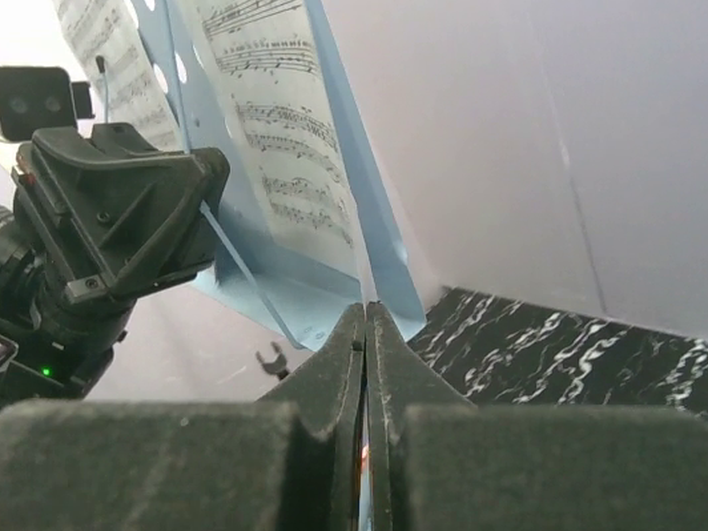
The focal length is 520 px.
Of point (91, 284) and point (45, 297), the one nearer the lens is point (91, 284).
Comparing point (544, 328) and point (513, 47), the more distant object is point (544, 328).
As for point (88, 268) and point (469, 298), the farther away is point (469, 298).
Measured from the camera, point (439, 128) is 881 mm away.
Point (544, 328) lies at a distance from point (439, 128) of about 386 mm.
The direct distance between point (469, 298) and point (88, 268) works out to 887 mm.
